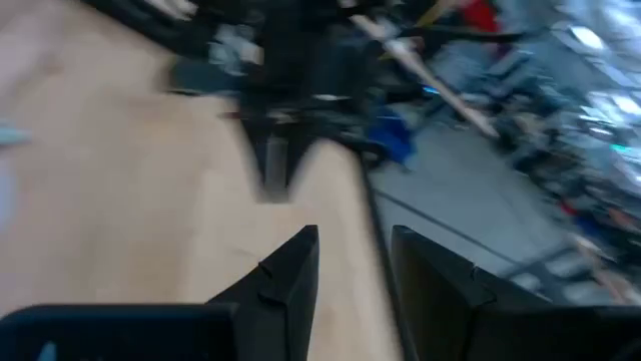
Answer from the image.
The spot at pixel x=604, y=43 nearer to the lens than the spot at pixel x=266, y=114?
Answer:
no
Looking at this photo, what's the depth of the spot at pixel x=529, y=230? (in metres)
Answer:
4.37 m
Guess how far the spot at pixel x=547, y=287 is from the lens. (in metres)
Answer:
2.42 m
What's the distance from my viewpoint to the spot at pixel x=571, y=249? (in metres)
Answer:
2.38 m
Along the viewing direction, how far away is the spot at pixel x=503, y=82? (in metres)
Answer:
4.55 m
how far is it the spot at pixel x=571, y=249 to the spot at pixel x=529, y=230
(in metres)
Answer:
2.21 m
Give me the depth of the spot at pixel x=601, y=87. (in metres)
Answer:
4.12 m
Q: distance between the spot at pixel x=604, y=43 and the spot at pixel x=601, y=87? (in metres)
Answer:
0.54 m
